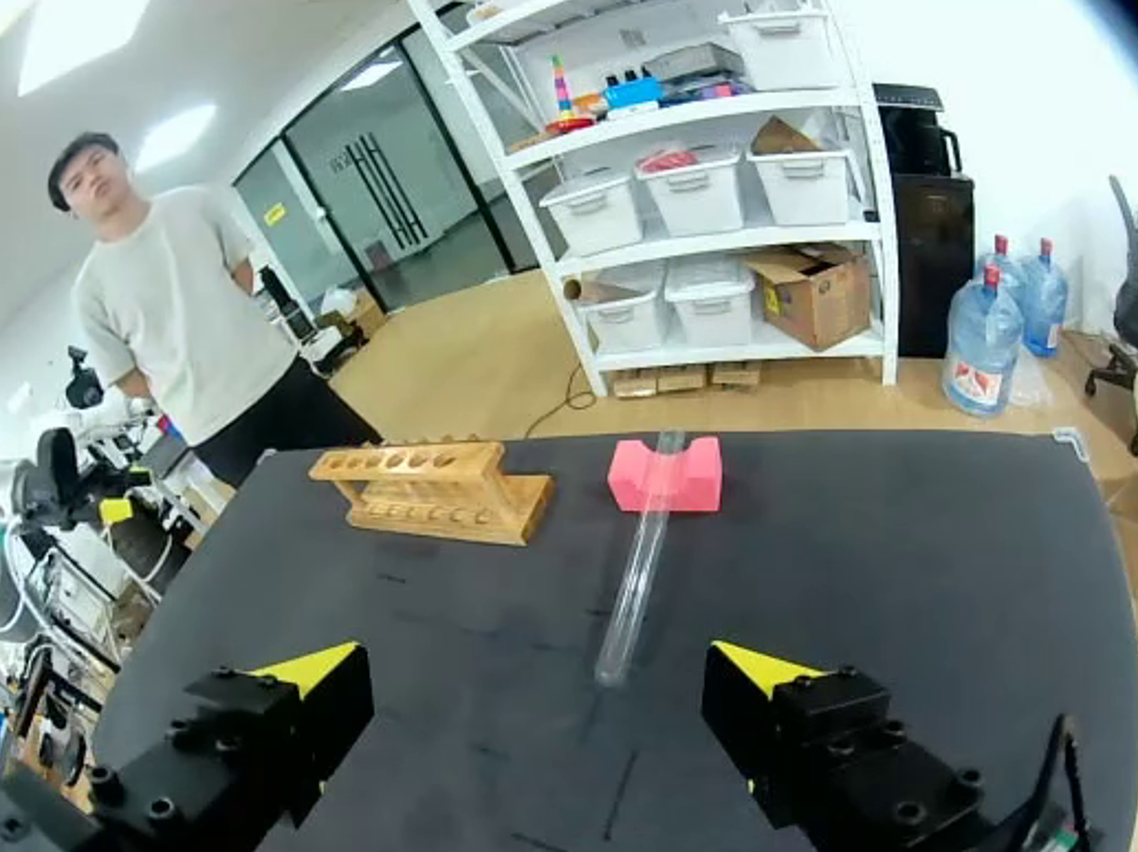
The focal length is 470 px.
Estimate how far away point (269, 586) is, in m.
0.480
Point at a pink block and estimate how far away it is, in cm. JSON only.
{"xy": [696, 489], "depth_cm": 32.5}
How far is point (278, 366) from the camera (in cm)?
94.5
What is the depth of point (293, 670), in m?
0.082
